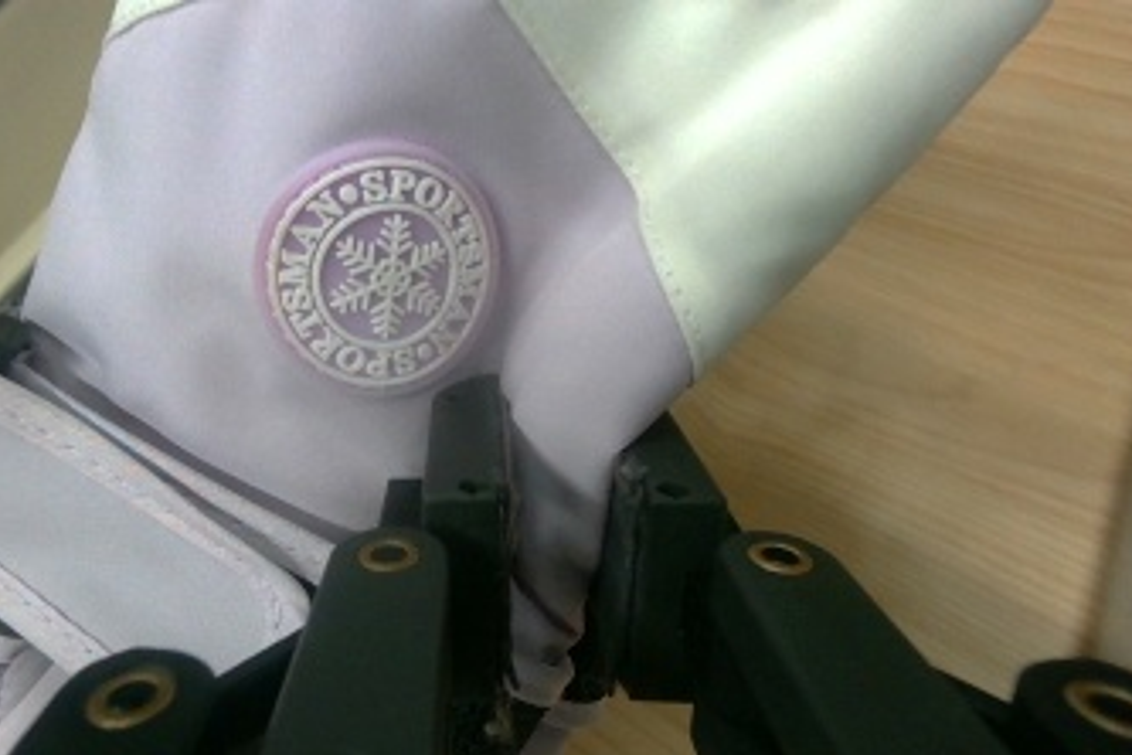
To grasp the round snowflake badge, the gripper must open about 3 centimetres.
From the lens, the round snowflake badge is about 9 centimetres away.
